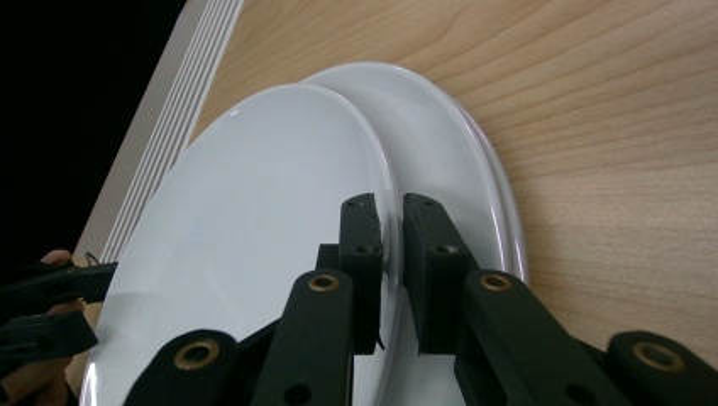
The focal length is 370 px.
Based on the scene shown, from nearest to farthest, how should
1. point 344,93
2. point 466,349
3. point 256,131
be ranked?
point 466,349 → point 344,93 → point 256,131

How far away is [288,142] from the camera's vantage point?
182 millimetres

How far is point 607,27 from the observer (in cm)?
11.4

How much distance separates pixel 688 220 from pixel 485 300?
6.1 centimetres

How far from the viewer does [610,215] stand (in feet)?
0.315

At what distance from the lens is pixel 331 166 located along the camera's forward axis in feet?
0.530

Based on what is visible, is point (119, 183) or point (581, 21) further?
point (119, 183)

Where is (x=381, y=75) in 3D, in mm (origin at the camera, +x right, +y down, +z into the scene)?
(10, -52, 151)

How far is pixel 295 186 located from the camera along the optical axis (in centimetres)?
17.6

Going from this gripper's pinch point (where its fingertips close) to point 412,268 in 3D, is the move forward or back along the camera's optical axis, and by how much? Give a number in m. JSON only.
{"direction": "back", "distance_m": 0.028}

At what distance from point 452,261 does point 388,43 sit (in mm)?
152

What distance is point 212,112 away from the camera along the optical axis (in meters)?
0.340

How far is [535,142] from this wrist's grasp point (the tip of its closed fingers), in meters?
0.055

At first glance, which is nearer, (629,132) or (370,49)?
(629,132)

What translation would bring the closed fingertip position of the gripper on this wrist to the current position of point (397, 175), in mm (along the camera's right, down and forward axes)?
(4, -16, 9)

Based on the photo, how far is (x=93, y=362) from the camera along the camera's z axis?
0.633 feet

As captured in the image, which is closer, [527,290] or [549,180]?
[527,290]

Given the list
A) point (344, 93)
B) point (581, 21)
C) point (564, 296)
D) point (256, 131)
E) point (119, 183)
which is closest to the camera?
point (564, 296)

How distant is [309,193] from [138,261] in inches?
4.98

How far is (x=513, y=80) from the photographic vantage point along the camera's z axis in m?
0.131

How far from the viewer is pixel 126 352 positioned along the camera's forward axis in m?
0.196

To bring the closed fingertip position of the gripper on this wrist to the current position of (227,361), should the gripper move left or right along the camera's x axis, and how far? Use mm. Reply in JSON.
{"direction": "left", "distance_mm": 27}

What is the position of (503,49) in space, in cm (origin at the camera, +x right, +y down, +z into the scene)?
(5.5, -5.8, 13.9)

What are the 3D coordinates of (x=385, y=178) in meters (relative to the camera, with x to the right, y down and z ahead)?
(0.008, -0.007, 0.107)

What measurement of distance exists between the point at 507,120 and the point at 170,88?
1.607ft

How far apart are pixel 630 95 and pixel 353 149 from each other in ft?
0.295

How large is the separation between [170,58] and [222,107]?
1.070ft
